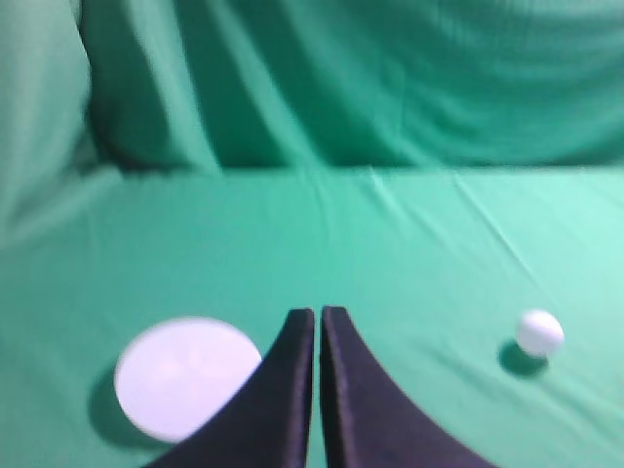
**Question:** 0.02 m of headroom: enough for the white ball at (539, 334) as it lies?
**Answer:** No

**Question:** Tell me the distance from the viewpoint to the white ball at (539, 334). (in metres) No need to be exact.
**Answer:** 0.42 m

